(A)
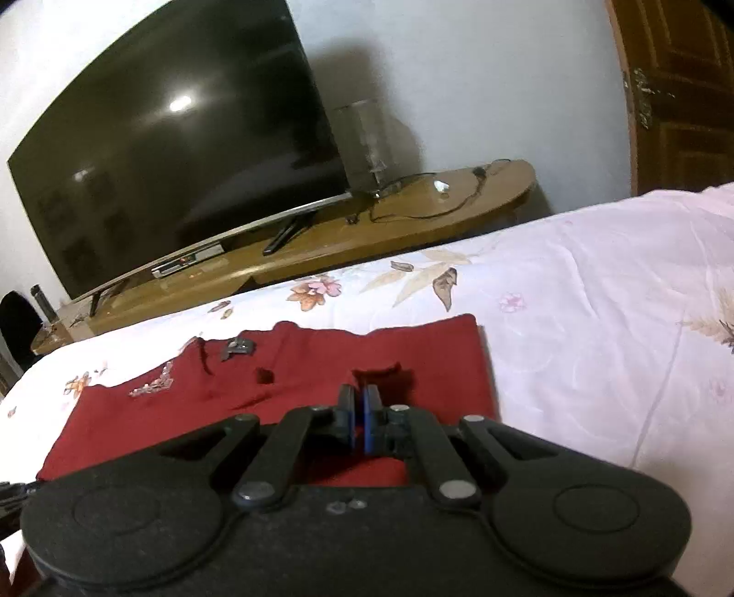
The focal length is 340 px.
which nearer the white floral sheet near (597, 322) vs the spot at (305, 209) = the white floral sheet near (597, 322)
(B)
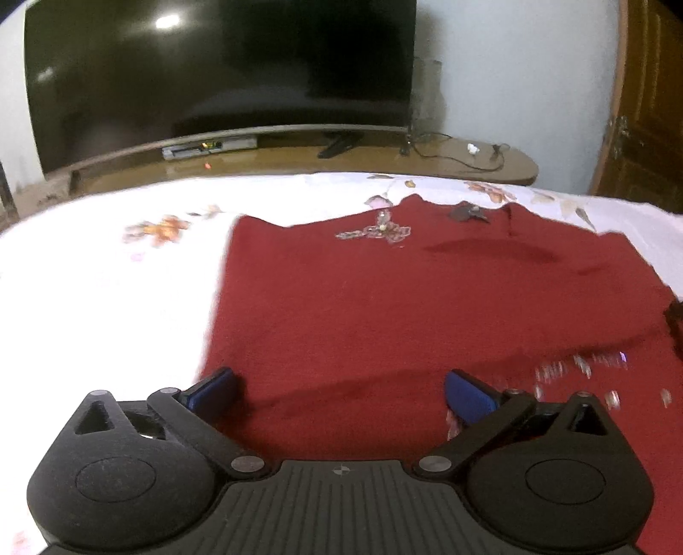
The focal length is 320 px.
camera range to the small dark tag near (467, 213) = 0.306 metres
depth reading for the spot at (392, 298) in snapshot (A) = 0.342 metres
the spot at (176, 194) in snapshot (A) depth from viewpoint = 0.810 metres
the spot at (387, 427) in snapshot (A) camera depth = 0.102 metres
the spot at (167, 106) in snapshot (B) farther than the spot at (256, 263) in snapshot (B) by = 0.433 metres
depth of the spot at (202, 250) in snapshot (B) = 0.251 metres
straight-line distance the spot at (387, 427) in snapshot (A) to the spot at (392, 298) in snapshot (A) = 0.246 metres
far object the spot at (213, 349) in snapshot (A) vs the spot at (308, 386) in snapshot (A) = the spot at (213, 349) in snapshot (A)
